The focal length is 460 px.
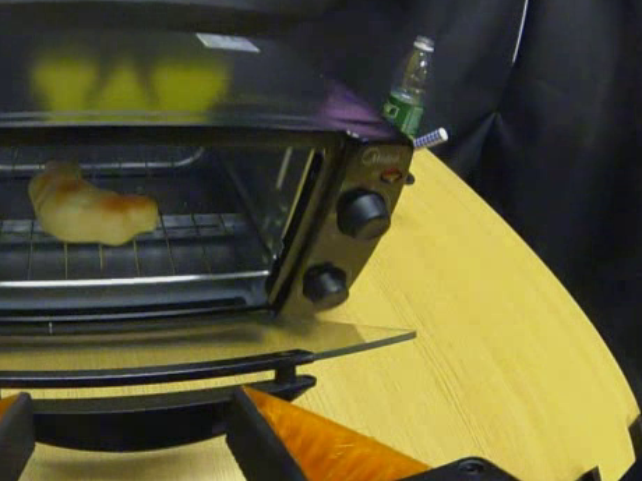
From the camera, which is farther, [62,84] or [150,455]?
[150,455]

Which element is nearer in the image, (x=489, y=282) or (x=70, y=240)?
(x=70, y=240)

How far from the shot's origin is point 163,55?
0.285 m

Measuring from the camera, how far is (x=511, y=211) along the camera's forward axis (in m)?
1.035

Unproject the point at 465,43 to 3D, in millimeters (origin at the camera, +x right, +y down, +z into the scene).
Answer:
(369, -467, 887)

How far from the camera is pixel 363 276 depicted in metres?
0.447

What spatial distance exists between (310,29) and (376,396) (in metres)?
0.705

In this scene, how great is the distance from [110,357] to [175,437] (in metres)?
0.166

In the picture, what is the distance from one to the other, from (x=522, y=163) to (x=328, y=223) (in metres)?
0.878

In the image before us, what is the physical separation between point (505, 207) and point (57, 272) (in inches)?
40.33

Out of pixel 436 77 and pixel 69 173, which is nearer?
pixel 69 173

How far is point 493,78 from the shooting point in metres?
0.970

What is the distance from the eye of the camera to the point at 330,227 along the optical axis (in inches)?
11.53

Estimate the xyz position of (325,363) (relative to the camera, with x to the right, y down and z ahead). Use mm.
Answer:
(10, 110, 350)

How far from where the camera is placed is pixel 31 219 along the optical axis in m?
0.290

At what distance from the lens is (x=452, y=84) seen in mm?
944

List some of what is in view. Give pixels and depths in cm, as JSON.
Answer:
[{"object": "black electric oven", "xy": [53, 88], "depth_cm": 19.7}]

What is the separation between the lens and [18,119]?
16.3cm
